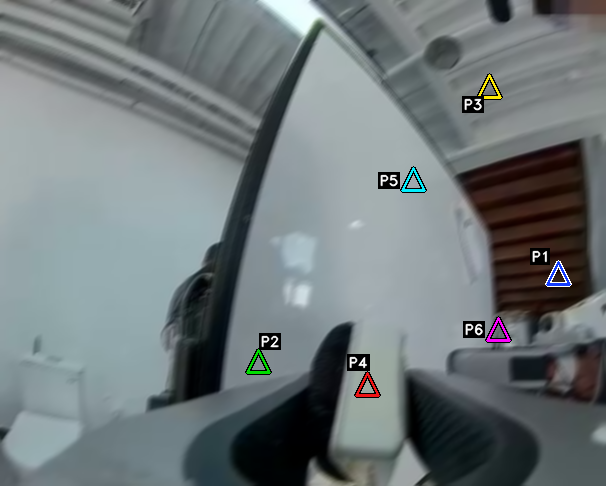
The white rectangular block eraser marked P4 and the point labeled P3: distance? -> Around 201.5cm.
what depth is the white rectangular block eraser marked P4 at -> Around 8.0cm.
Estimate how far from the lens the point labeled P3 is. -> Around 112.0cm.
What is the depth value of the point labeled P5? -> Around 46.0cm.
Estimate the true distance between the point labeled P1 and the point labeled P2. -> Around 315.3cm.
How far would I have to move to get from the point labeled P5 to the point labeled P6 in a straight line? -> Around 237.2cm.
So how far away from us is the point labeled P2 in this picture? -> Around 20.1cm.
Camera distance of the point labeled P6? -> Around 171.6cm.
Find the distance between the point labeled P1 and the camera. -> Around 157.6cm.
